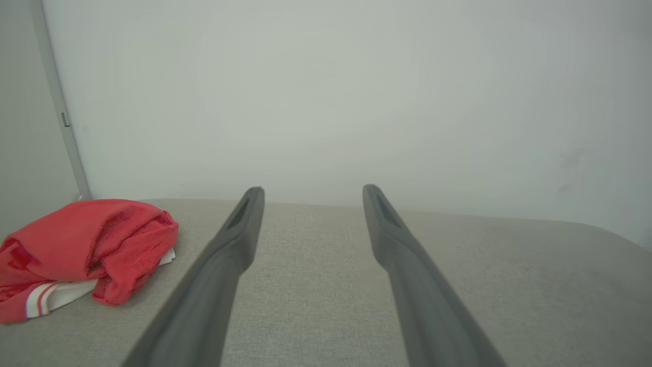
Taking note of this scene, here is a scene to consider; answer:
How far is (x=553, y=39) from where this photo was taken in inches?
22.80

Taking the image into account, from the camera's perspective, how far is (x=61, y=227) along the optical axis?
25.6cm

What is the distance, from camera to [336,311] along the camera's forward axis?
27.1 cm

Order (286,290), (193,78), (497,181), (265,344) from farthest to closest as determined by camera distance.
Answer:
1. (497,181)
2. (193,78)
3. (286,290)
4. (265,344)

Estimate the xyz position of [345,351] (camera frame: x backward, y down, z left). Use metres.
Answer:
(-0.232, 0.166, -0.019)

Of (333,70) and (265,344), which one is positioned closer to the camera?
(265,344)

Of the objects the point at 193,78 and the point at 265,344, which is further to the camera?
the point at 193,78

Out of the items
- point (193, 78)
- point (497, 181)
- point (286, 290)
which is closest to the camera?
point (286, 290)

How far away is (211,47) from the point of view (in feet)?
1.860

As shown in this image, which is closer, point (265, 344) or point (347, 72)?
point (265, 344)

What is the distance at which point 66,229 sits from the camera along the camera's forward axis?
0.252 metres

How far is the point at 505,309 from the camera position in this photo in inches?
11.37

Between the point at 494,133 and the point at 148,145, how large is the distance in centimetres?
91.9

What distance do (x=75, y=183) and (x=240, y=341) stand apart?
0.749m

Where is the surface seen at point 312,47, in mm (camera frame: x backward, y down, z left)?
(-574, -296, 29)

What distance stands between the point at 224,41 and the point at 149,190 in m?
0.460

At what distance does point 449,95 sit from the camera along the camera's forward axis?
0.622 meters

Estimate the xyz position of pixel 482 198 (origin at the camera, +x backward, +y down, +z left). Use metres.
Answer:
(-0.730, 0.065, -0.463)

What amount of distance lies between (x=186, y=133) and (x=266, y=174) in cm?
22.8

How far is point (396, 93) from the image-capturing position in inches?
24.25

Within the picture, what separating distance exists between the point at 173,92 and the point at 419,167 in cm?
65.9

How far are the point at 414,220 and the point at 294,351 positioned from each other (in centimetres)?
32.9

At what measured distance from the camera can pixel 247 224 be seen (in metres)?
0.085
